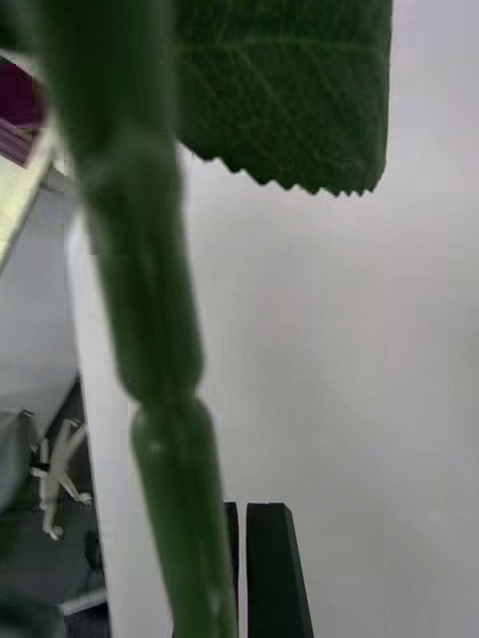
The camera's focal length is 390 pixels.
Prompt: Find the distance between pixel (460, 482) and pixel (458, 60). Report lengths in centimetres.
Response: 23.3

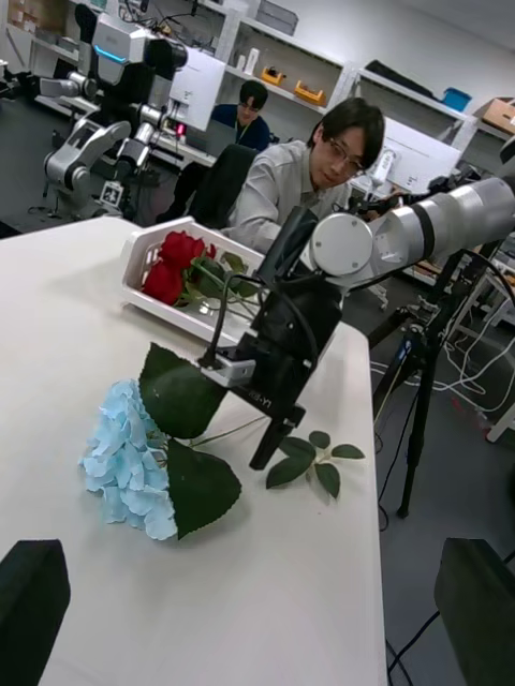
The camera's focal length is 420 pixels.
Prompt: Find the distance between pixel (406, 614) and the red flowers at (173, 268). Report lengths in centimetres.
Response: 133.5

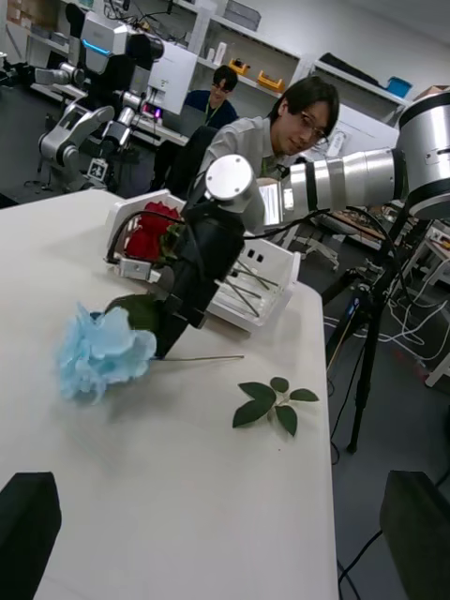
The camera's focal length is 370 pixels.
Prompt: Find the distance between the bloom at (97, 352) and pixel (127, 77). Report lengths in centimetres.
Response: 206.7

